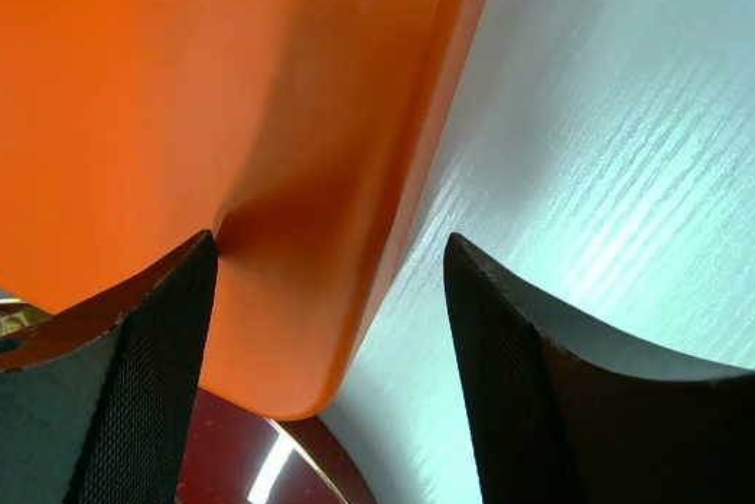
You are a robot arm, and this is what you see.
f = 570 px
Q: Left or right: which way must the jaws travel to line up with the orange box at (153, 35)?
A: Should be left.
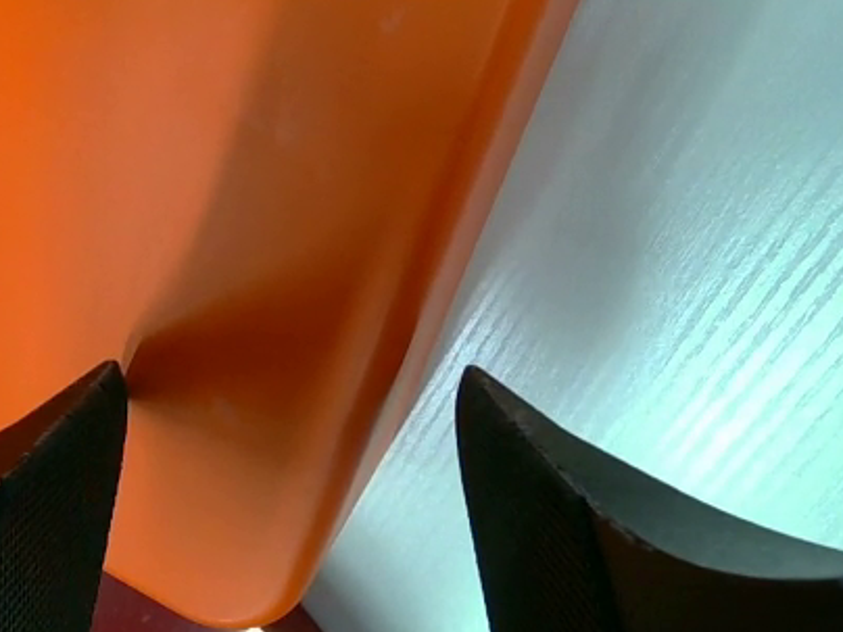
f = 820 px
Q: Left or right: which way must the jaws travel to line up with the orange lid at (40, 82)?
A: Should be left.
